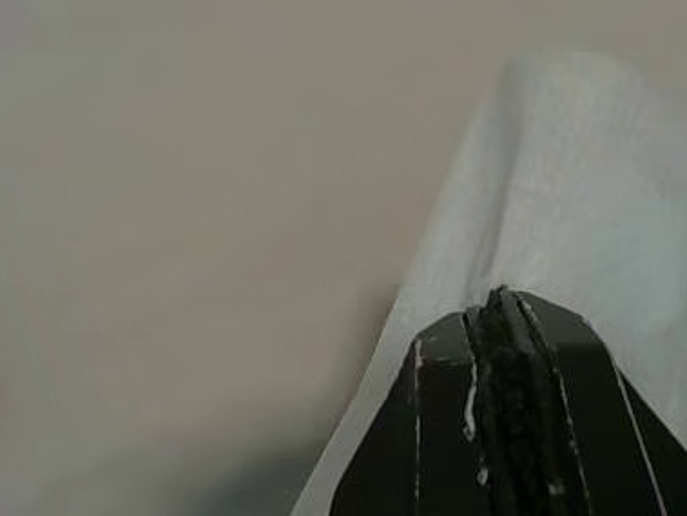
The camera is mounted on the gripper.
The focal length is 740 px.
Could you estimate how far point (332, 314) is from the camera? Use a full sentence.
In this image, the depth of point (332, 314) is roughly 0.267 m.
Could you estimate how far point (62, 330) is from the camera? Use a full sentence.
In this image, the depth of point (62, 330) is roughly 0.287 m.
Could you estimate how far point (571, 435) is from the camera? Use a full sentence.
In this image, the depth of point (571, 435) is roughly 0.066 m.
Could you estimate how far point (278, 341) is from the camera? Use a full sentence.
In this image, the depth of point (278, 341) is roughly 0.268 m.
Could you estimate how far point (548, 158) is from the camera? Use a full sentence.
In this image, the depth of point (548, 158) is roughly 0.117 m.
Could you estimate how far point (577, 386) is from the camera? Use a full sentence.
In this image, the depth of point (577, 386) is roughly 0.072 m.
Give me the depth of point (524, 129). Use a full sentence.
The distance between the camera and point (524, 129) comes out to 0.120 m.
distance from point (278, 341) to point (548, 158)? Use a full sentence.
Measured point to point, point (278, 341) and point (548, 158) are 0.167 m apart.
